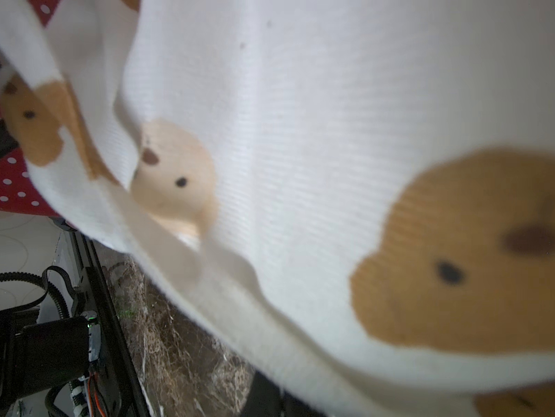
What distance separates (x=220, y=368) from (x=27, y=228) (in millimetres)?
520

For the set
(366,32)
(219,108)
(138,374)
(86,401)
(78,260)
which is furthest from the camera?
(78,260)

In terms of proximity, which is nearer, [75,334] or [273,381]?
[273,381]

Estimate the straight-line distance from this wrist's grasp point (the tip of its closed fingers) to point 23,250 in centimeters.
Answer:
61.1

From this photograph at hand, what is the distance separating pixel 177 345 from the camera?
0.20m

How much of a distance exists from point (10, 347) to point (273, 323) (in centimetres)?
32.5

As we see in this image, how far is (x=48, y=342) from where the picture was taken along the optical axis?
0.25m

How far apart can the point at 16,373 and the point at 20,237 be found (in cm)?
33.2

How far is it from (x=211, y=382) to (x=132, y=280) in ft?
0.51

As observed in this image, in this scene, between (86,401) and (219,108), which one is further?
(86,401)

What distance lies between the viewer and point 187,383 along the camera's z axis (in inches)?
7.26

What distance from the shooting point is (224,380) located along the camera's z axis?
160mm

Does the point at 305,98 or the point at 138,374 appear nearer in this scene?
the point at 305,98

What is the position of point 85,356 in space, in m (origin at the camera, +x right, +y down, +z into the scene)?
(-0.219, 0.156, 0.269)

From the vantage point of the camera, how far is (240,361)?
0.15m

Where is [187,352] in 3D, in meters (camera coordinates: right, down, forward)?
(-0.073, 0.108, 0.189)

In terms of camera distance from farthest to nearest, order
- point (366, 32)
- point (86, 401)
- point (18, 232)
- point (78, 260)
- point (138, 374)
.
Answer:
point (18, 232) > point (78, 260) > point (86, 401) > point (138, 374) > point (366, 32)

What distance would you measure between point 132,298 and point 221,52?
10.82 inches

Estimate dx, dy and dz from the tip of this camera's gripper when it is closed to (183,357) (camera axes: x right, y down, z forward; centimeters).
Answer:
(-7.9, 6.3, 9.7)

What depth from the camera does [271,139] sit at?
0.06 m

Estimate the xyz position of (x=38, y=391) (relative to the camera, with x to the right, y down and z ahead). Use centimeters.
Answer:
(-24.5, 17.4, 24.3)

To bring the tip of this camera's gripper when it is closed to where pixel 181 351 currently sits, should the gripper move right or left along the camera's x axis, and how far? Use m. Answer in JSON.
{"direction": "left", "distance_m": 0.081}

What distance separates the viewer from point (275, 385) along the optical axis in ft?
0.21

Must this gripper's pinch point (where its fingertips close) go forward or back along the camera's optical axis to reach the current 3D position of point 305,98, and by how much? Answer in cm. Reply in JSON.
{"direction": "back", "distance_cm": 4.1}

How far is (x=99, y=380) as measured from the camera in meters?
0.27

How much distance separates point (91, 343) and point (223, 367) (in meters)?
0.21

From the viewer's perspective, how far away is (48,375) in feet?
0.81
